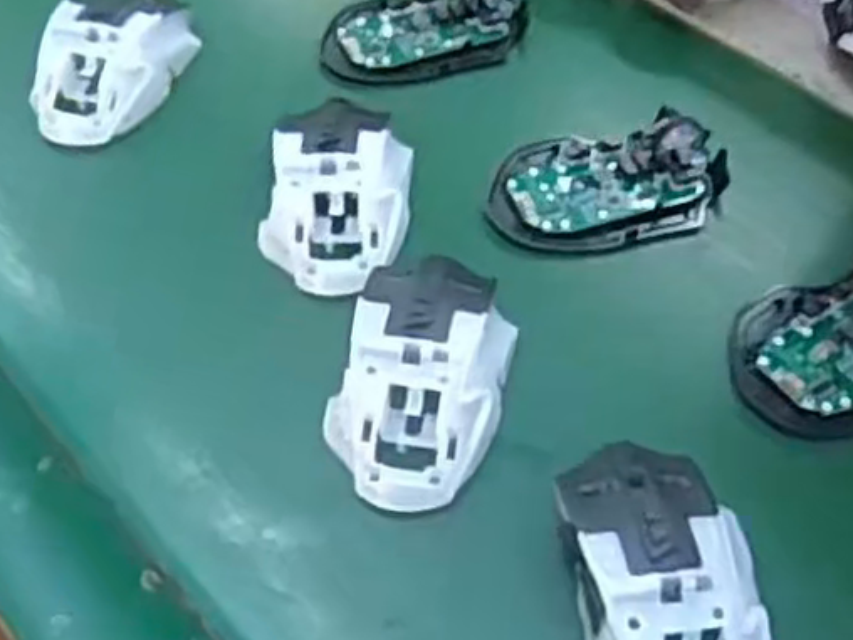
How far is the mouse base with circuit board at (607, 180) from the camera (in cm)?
55.0
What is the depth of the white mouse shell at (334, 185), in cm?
53.0
